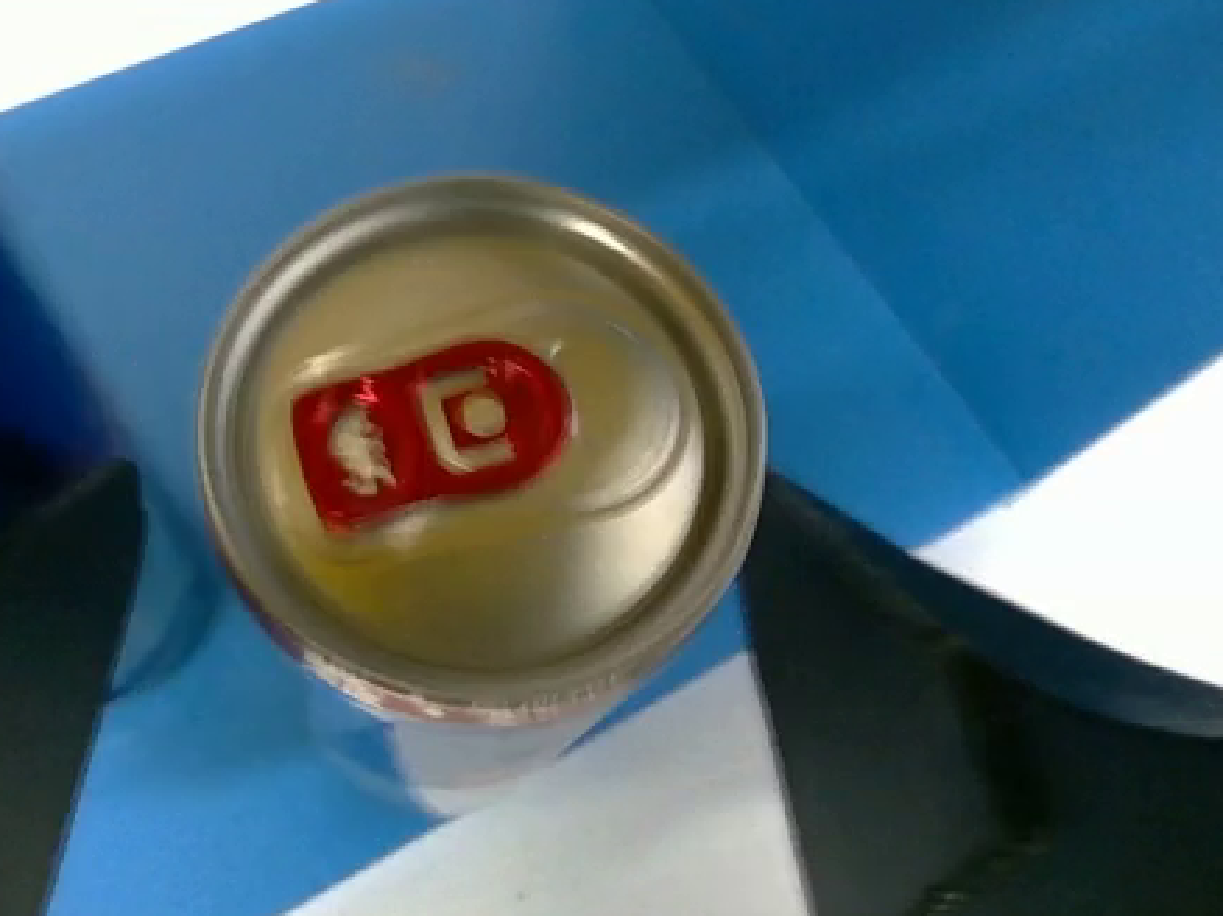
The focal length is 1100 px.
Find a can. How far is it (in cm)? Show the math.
Pixel: (484, 437)
Opposite edges: (245, 595), (734, 330)
Span in pixels = √((734 − 245)² + (595 − 330)²) = 556 px
Physical span ≈ 5.1 cm
Depth = focal length × physical span ÷ span in pixels = 1100 × 5.1 ÷ 556 = 10.1 cm
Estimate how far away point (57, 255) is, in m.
0.261
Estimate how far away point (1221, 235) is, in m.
0.178
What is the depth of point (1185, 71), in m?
0.173
